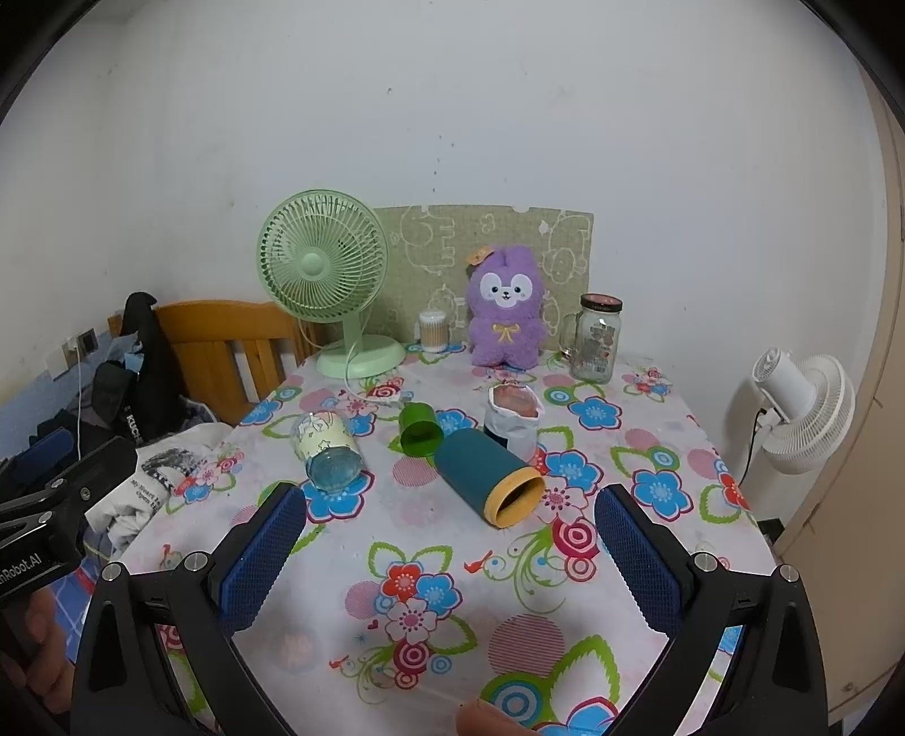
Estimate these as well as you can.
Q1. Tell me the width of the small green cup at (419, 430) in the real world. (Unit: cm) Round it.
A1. 5cm

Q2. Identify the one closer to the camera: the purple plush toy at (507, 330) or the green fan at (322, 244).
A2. the green fan

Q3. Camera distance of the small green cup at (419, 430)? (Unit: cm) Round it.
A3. 40cm

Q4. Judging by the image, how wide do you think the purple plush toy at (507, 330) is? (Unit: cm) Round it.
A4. 12cm

